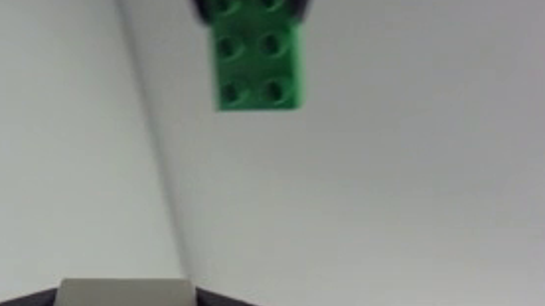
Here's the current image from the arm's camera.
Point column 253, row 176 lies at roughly 69.8 cm from the camera.
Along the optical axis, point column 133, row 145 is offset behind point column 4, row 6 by 25.3 cm.
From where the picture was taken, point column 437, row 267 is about 65.3 cm away.
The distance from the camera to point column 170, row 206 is 70.5 cm.
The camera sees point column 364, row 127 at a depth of 68.7 cm.
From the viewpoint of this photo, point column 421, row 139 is 67.7 cm away.
